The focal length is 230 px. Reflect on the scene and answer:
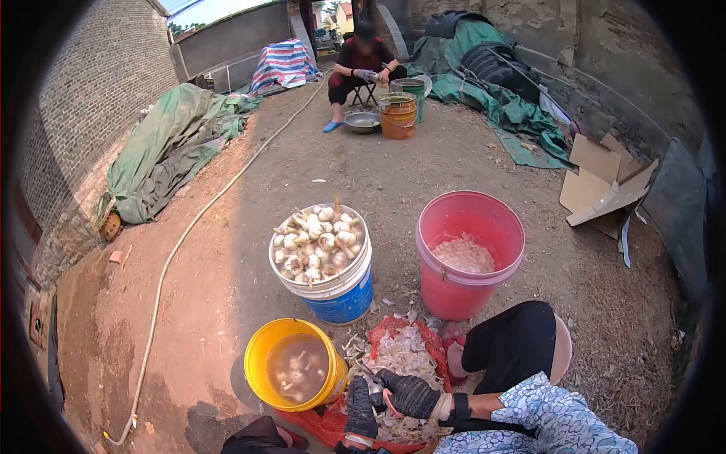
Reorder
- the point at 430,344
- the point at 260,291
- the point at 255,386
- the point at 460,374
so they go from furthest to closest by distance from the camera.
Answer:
the point at 260,291 > the point at 430,344 > the point at 460,374 > the point at 255,386

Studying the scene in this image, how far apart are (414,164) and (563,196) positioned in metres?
1.045

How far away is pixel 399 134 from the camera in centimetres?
169.4

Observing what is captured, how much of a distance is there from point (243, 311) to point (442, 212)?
93.3 centimetres

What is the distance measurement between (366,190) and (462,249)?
730 millimetres

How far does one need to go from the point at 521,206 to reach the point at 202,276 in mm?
1866

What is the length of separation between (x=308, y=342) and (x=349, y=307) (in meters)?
0.177

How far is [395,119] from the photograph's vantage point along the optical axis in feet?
5.296

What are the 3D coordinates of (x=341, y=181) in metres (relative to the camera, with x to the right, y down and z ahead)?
(-0.165, -0.314, 1.430)

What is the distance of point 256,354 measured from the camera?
557mm

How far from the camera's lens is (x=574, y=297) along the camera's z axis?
2.236ft

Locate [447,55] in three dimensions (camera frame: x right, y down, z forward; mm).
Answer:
(1152, -2530, 2487)

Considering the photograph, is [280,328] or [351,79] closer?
[280,328]

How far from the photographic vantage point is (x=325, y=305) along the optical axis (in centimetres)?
68.0

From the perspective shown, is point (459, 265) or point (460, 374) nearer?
point (460, 374)

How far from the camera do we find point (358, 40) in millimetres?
1534

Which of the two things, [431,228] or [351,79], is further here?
[351,79]

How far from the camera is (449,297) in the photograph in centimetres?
62.1

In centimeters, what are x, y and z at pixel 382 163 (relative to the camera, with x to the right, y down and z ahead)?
(10.2, -46.0, 153.3)

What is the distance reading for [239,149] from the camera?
210.8 cm

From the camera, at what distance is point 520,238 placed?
0.546 metres

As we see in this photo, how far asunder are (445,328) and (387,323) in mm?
211

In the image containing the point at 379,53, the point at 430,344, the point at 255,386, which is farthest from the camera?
the point at 379,53
